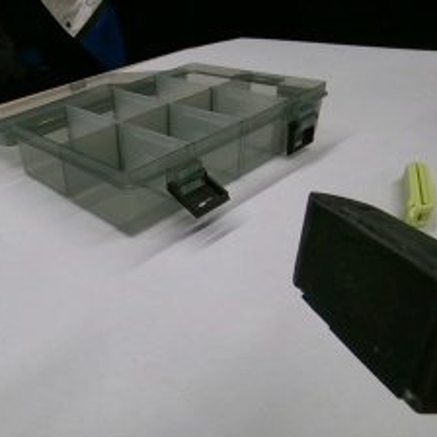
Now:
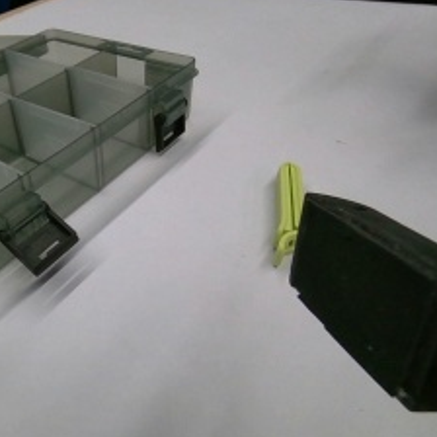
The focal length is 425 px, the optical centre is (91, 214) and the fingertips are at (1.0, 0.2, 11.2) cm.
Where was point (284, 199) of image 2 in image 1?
[413, 186]
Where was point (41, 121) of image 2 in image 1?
[193, 121]
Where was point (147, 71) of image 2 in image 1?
[279, 94]
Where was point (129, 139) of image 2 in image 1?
[261, 145]
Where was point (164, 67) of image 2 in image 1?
[295, 90]
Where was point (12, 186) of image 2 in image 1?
[181, 151]
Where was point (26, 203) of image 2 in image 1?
[189, 167]
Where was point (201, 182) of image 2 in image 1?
[330, 177]
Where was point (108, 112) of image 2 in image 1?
[252, 112]
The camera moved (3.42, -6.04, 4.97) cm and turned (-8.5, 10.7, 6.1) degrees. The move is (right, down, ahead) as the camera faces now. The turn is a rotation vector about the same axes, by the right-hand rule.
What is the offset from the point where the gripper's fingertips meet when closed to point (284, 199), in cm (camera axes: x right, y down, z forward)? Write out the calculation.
Same point in image 1: (413, 186)
Lens distortion: small
Corrected for the turn = (413, 186) rotated by (8.5, -10.7, -6.1) degrees = (301, 101)
Shift in y = 101 − 199 = -98 px
Pixels from centre = 101 − 214 = -113 px
Depth = (focal length × move down − pixels from centre × move ahead) / shift = (425 × (-6.04) − (-113) × 4.97) / (-98) = (-2567 − (-561.61)) / (-98) = -2005.39 / (-98) = 20.5 cm
Right of the camera = (x − centre x) × depth / focal length = (284 − 91) × 20.5 / 425 = 9.3 cm
Down from the camera = (y − centre y) × depth / focal length = (199 − 214) × 20.5 / 425 = -0.7 cm
From the fingertips = (right, down, depth) − fingertips = (9.3, -0.7, 20.5) − (1.0, 0.2, 11.2) = (8.3, -0.9, 9.3) cm
Between the fingers? no
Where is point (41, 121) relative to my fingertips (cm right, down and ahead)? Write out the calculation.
Same point in image 1: (193, 121)
Lens distortion: small
Corrected for the turn = (193, 121) rotated by (8.5, -10.7, -6.1) degrees = (101, 49)
Shift in y = 49 − 121 = -72 px
Pixels from centre = 49 − 214 = -165 px
Depth = (focal length × move down − pixels from centre × move ahead) / shift = (425 × (-6.04) − (-165) × 4.97) / (-72) = (-2567 − (-820.05)) / (-72) = -1746.95 / (-72) = 24.3 cm
Right of the camera = (x − centre x) × depth / focal length = (41 − 91) × 24.3 / 425 = -2.9 cm
Down from the camera = (y − centre y) × depth / focal length = (121 − 214) × 24.3 / 425 = -5.3 cm
From the fingertips = (right, down, depth) − fingertips = (-2.9, -5.3, 24.3) − (1.0, 0.2, 11.2) = (-3.9, -5.5, 13.1) cm
Between the fingers? no
